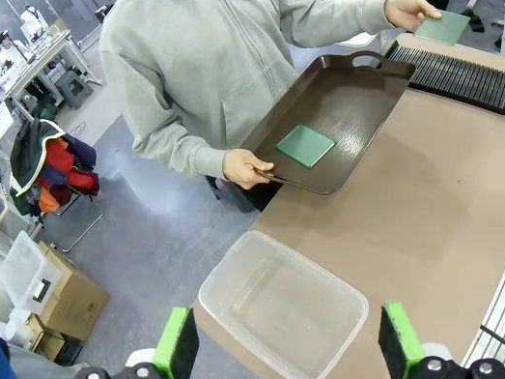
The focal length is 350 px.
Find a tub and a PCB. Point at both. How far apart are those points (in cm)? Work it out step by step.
Tub: at (283, 306), depth ≈ 76.1 cm
PCB: at (307, 145), depth ≈ 75.9 cm
Gap in the image plane ≈ 36.4 cm
Depth gap = 76.1 - 75.9 = 0.2 cm
Straight-line distance = √(gap in the image plane² + depth gap²) = √(36.4² + 0.2²) = 36.4 cm
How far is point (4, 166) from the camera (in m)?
3.189
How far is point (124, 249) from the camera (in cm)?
219.4
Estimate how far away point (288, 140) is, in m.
0.788
